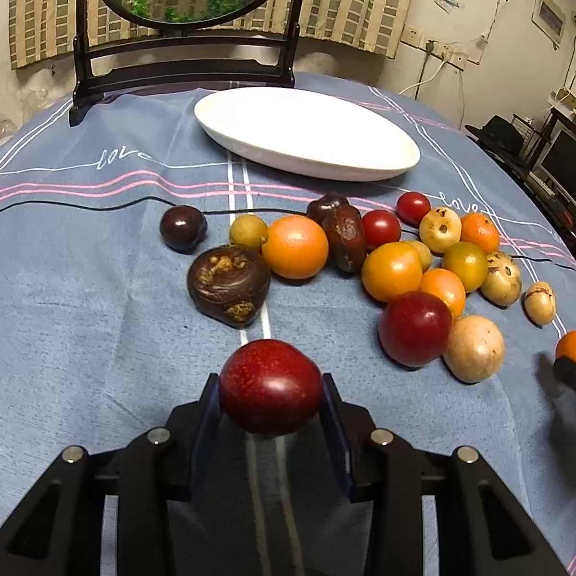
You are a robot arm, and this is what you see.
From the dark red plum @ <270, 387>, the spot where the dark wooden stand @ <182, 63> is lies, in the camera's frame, 137 mm to the left, 414 mm up and 243 mm forward.
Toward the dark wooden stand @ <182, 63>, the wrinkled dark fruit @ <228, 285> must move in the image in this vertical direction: up.
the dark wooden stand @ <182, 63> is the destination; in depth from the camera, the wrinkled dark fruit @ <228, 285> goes farther
